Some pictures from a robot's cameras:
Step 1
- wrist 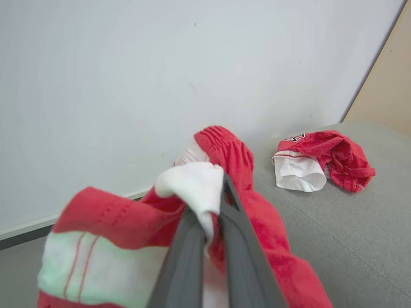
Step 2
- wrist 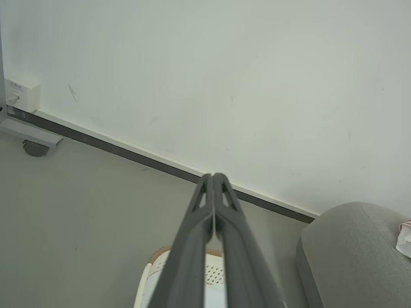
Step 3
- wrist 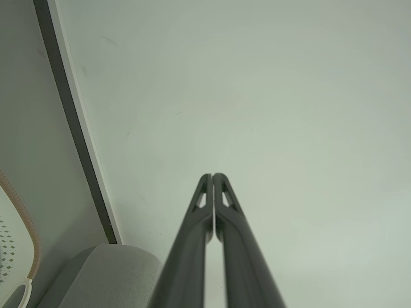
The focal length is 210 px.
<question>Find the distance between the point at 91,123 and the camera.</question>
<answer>0.70 metres</answer>
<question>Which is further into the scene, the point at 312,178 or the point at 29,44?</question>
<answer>the point at 312,178</answer>
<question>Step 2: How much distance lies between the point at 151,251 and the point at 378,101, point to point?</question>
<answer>0.82 metres</answer>
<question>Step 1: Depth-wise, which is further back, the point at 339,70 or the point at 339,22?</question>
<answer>the point at 339,70</answer>
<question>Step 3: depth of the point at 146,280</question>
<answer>0.61 metres</answer>
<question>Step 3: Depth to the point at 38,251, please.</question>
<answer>0.41 metres</answer>
